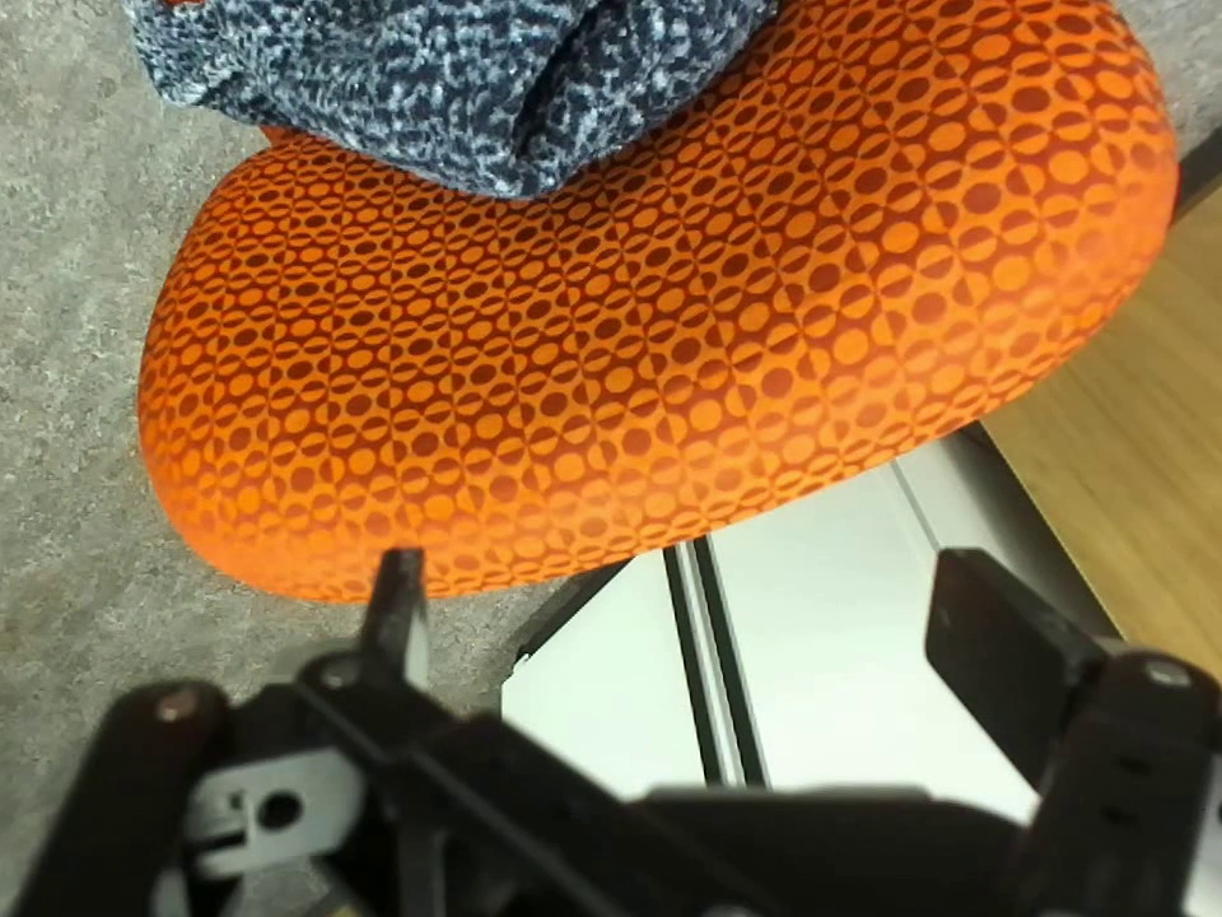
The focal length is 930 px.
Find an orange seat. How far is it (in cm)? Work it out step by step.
Position in the image: (514, 383)
Edge pixels: (142, 432), (1174, 153)
Size in pixels = √((1174 − 142)² + (432 − 153)²) = 1069 px
Actual size ≈ 46.5 cm
Depth = focal length × actual size / size in pixels = 930 × 46.5 / 1069 = 40.5 cm
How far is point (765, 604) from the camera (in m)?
1.309
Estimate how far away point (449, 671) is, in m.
2.001
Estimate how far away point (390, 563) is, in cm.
14.9
